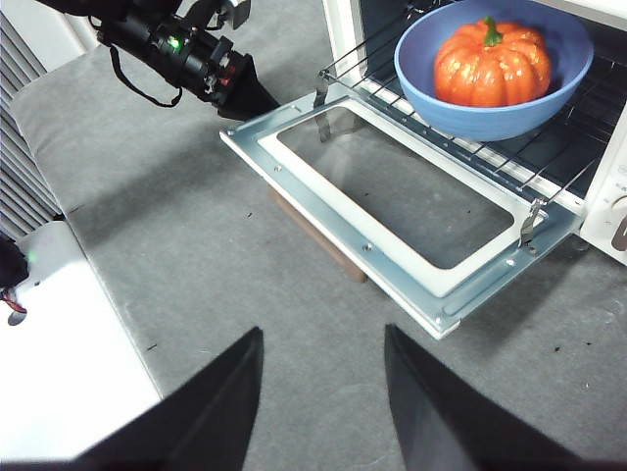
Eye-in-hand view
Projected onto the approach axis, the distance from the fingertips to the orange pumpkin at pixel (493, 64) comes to 22.7cm.
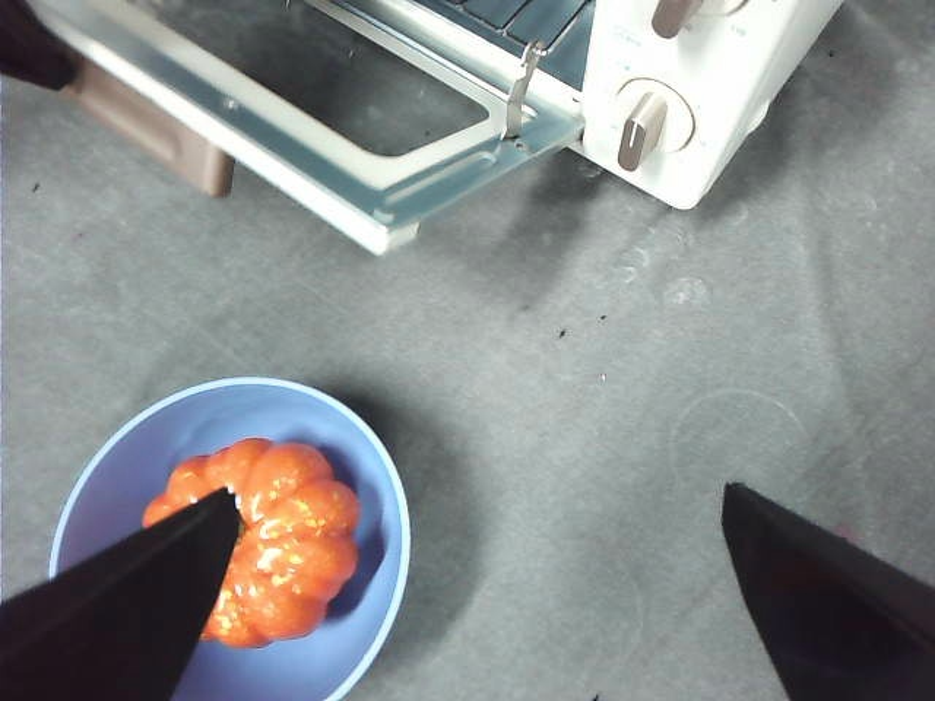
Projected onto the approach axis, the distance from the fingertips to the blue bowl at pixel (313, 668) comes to 9.5cm.
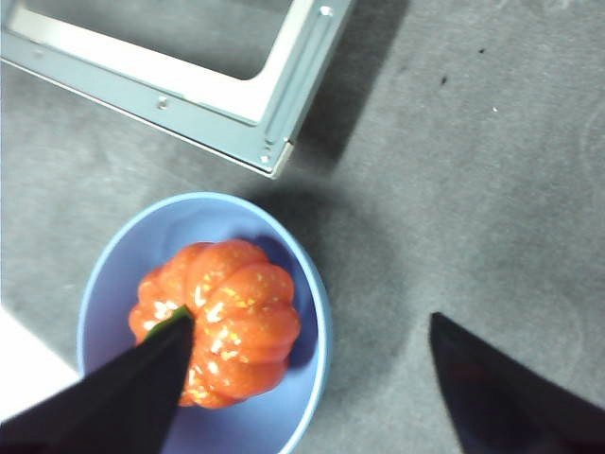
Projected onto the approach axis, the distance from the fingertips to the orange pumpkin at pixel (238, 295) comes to 6.1cm.
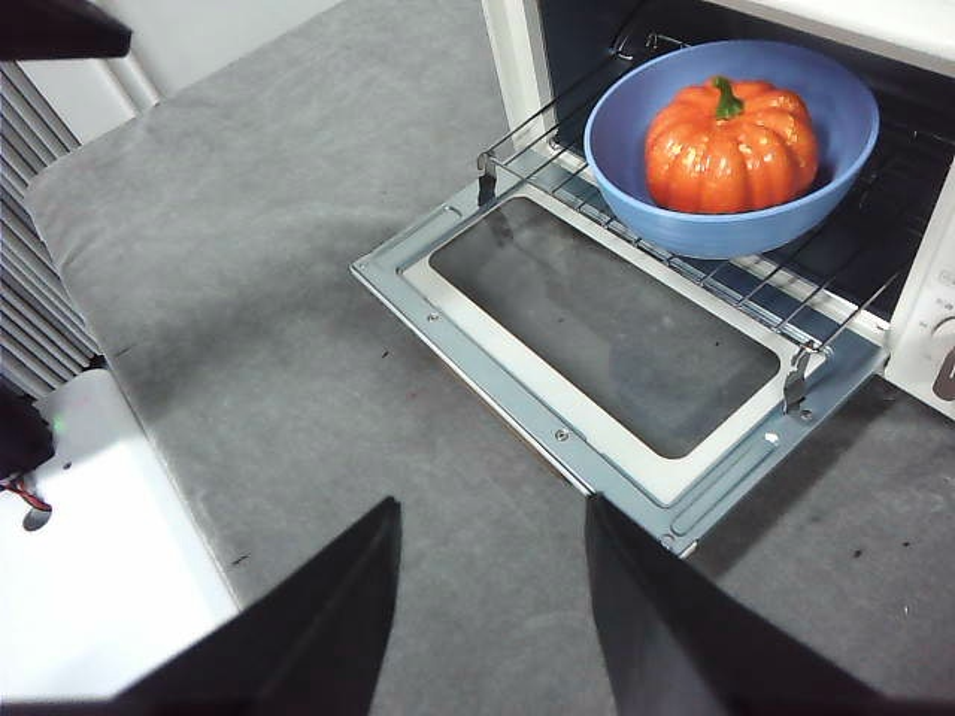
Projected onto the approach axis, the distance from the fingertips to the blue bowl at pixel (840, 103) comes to 23.1cm.
